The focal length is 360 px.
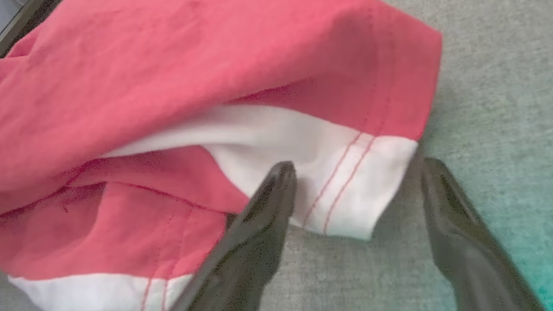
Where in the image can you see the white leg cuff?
(323,150)

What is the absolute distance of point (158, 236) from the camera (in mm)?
126

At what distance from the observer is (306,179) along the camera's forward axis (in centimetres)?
10.9

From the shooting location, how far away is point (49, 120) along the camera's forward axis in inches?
5.46

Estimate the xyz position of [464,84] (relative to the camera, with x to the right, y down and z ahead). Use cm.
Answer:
(5.7, -2.2, 10.3)

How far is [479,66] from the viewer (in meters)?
0.102

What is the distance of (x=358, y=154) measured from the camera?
103 mm

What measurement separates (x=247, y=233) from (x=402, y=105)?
0.055 metres

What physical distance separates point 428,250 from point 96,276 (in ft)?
0.326

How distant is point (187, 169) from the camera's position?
131 millimetres

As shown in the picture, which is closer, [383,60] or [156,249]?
[383,60]

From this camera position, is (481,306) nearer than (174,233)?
Yes

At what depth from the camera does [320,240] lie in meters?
0.108

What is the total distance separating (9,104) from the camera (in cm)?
14.6

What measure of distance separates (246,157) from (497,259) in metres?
0.077

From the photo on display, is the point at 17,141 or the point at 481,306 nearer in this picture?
the point at 481,306

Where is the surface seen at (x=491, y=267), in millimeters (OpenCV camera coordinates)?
(42, 22, 65)
